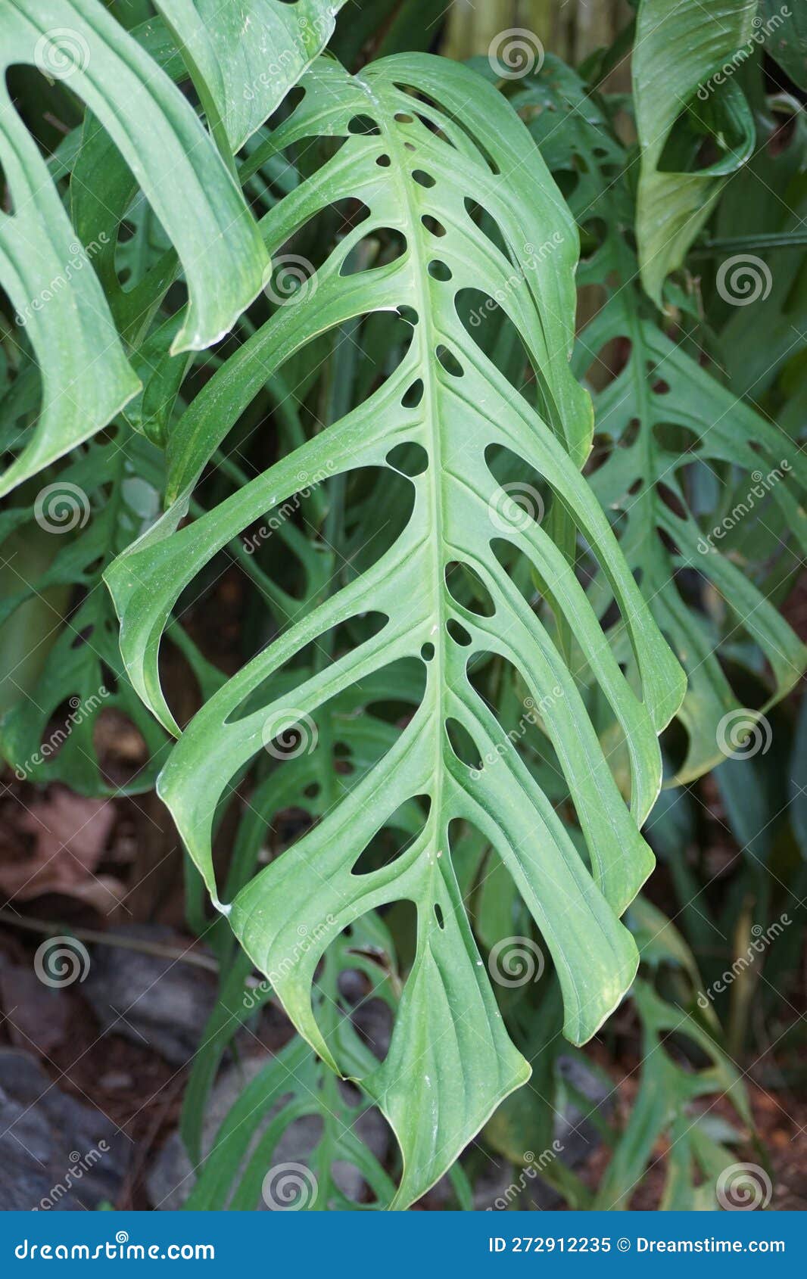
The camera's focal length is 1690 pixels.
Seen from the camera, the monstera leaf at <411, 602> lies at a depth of 68cm.
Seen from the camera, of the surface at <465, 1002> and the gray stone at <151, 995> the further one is the gray stone at <151, 995>.
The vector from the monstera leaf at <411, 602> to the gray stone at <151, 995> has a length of 83cm.
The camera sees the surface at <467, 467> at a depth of 69cm.
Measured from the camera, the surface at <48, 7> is 62cm away.
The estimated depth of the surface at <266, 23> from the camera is 66cm.
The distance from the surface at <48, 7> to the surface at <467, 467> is 24cm.
